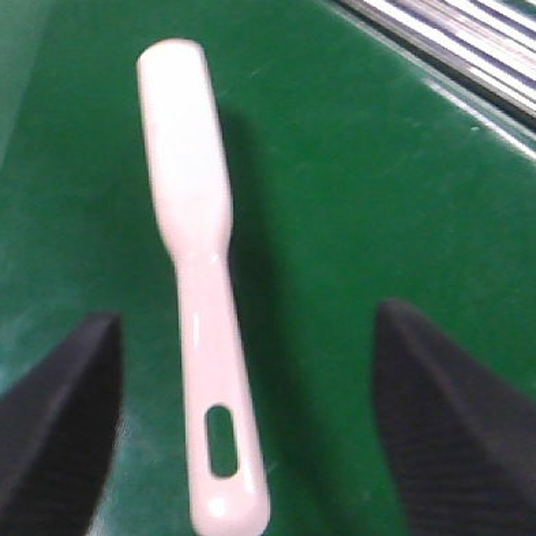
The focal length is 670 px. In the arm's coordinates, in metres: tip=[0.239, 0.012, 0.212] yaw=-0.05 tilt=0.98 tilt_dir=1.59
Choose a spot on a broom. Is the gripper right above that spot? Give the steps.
Broom: at (188, 197)
Spot straight below the gripper: (265, 492)
Offset right in the image ≈ -0.036 m
Offset up in the image ≈ 0.136 m
Image right, in the arm's axes = (cos(yaw), sin(yaw)) = (cos(-0.05), sin(-0.05)) = (0.999, -0.050)
Image up, in the arm's axes = (-sin(yaw), cos(yaw)) = (0.050, 0.999)
Move = offset right × image right + offset up × image up = -0.036 × (0.999, -0.050) + 0.136 × (0.050, 0.999) = (-0.029, 0.138) m
Goal = tip + move = (0.239, 0.012) + (-0.029, 0.138) = (0.210, 0.150) m
Distance to move = √((-0.029)² + 0.138²) = 0.141 m
Lined up (within 0.02 m)? 0.141 ≥ 0.02, so no
